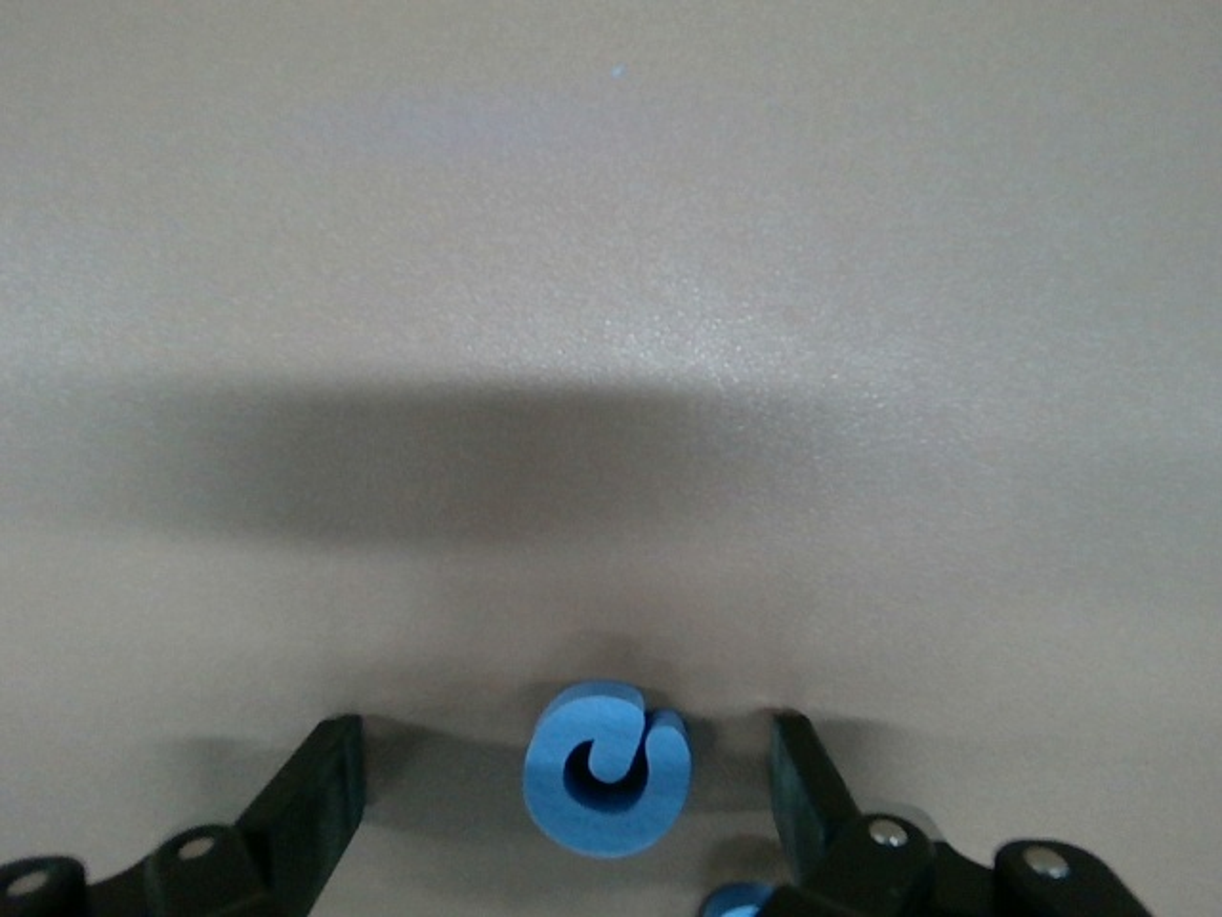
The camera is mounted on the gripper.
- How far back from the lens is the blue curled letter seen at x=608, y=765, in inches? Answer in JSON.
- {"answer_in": 5.5}
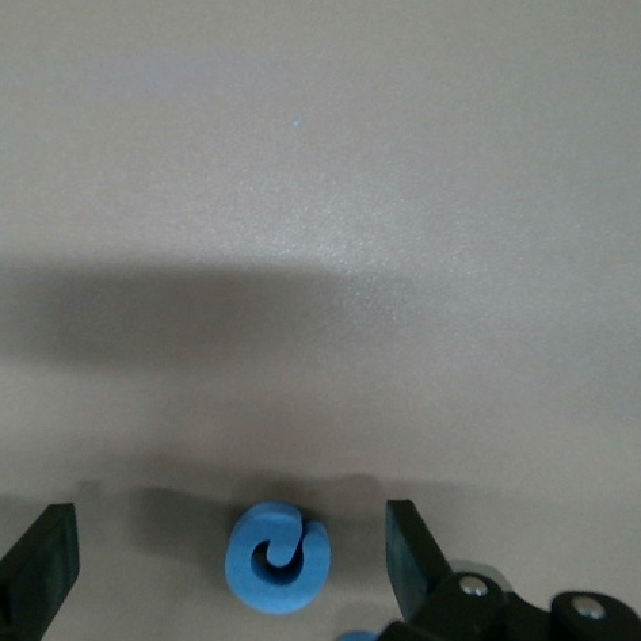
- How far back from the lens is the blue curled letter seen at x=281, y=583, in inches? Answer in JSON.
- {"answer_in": 6.3}
